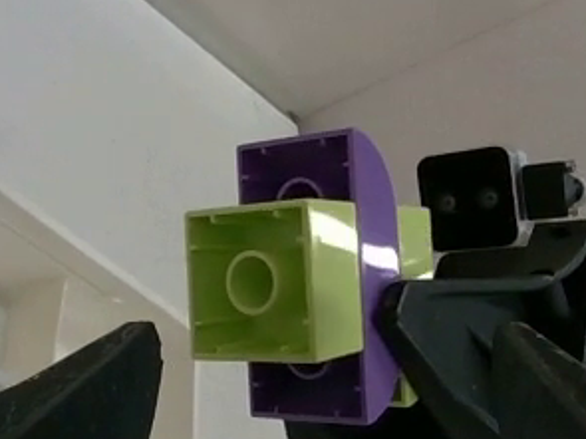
How wide should I open the fingers to get around the green brick @ x=275, y=277? Answer in meters. Format: JSON
Answer:
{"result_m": 0.035}
What is the depth value of the green brick @ x=275, y=277? Answer in meters. Format: JSON
Answer:
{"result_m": 0.152}
Depth estimate for the purple studded brick @ x=336, y=163, please. Answer in meters. Format: JSON
Answer:
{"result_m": 0.171}
